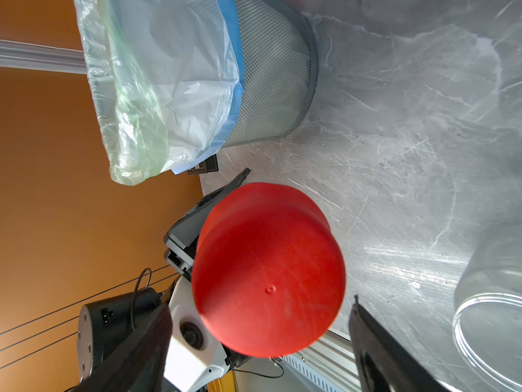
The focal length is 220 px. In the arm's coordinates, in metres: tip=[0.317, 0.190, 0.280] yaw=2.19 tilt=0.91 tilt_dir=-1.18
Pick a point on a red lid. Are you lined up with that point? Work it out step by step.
Red lid: pixel (268, 281)
Where the gripper would land if lowered vertically: (441, 195)
Offset right in the picture ≈ 0.005 m (measured parallel to the ground, though from here the point appears left of the landing spot)
Offset up in the picture ≈ 0.020 m (measured parallel to the ground, though from here the point appears below the landing spot)
Picture right, in the arm's axes = (cos(yaw), sin(yaw)) = (cos(2.19), sin(2.19)) = (-0.580, 0.814)
Picture up, in the arm's axes = (-sin(yaw), cos(yaw)) = (-0.814, -0.580)
Move = offset right × picture right + offset up × picture up = 0.005 × (-0.580, 0.814) + 0.020 × (-0.814, -0.580) = (-0.019, -0.008) m
Target = tip + move = (0.317, 0.190) + (-0.019, -0.008) = (0.298, 0.182) m
Length of the move = √((-0.019)² + (-0.008)²) = 0.021 m
Lined up (within 0.02 m)? 0.021 ≥ 0.02, so no
